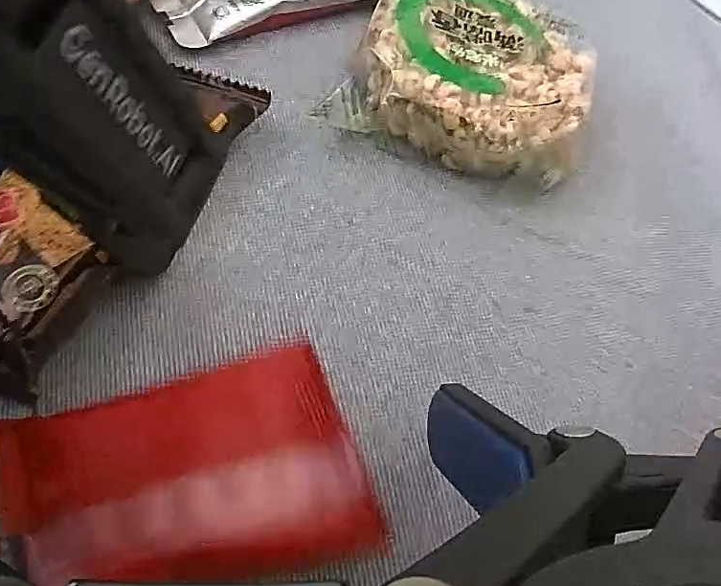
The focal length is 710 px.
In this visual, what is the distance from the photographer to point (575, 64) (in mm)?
229

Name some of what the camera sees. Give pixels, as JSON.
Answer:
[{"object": "red packet", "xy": [180, 479]}]

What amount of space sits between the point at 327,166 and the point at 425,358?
67 millimetres

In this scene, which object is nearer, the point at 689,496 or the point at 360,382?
the point at 689,496

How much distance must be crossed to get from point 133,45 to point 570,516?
77mm

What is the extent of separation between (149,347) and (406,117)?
0.336ft

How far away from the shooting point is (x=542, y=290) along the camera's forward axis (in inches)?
8.08

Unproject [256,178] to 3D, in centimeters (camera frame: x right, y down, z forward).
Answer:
(-3.0, -3.4, 20.7)

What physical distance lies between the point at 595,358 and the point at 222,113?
126 millimetres

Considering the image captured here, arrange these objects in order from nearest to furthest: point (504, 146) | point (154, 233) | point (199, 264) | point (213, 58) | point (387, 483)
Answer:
point (154, 233)
point (387, 483)
point (199, 264)
point (504, 146)
point (213, 58)

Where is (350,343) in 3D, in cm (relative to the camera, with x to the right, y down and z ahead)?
(-0.2, 1.3, 18.4)

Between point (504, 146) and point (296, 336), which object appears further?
point (504, 146)

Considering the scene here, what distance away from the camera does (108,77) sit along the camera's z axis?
0.081m

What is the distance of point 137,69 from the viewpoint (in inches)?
3.36

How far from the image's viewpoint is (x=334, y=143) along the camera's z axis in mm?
220

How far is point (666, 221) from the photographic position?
0.232 m

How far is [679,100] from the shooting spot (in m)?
0.270

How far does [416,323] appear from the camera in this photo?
192mm
